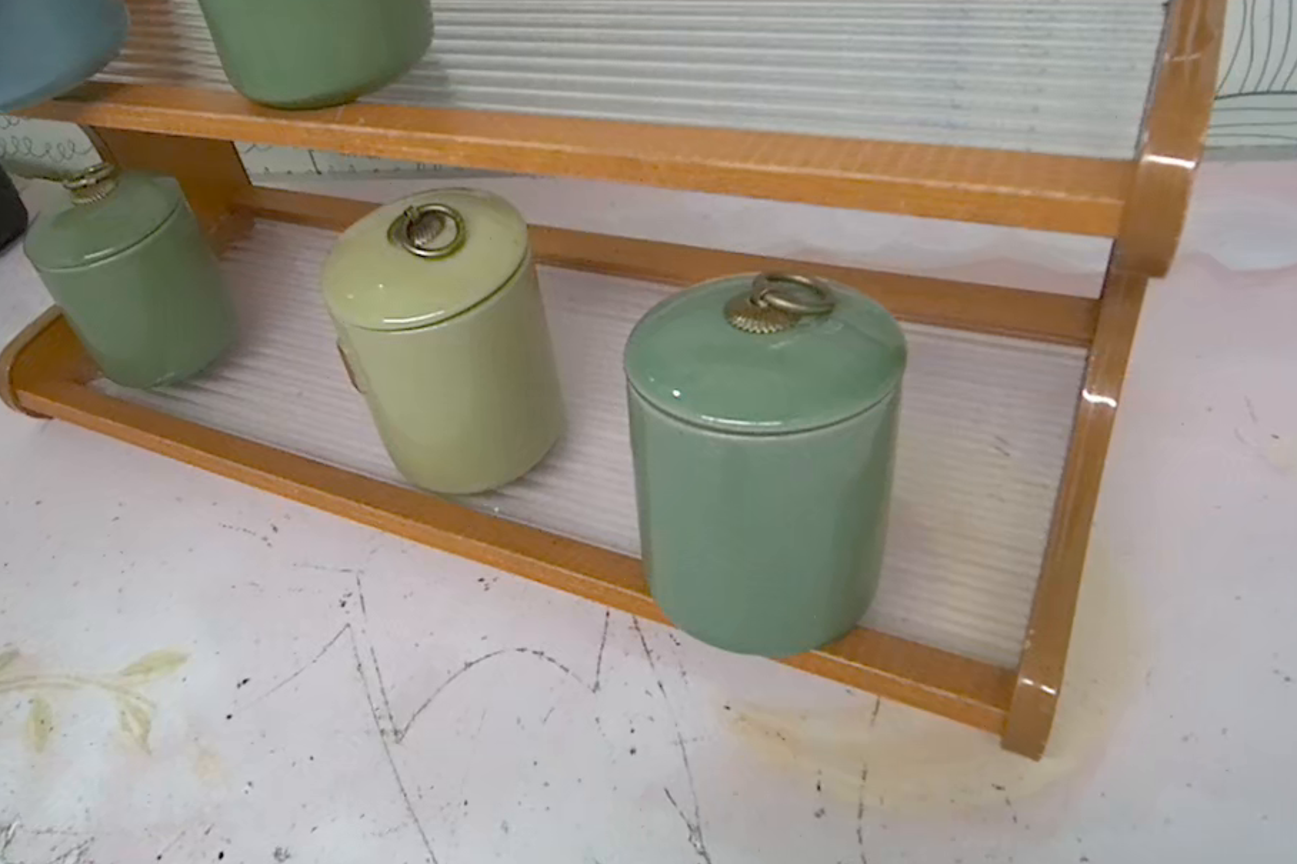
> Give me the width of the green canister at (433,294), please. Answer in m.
I'd say 0.074 metres.
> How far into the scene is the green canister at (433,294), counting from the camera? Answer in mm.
331 millimetres or so.
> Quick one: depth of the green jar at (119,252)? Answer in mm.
Depth: 429 millimetres.
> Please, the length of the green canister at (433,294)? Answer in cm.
I'd guess 10.8 centimetres.
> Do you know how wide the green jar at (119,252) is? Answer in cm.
Probably around 7.2 centimetres.
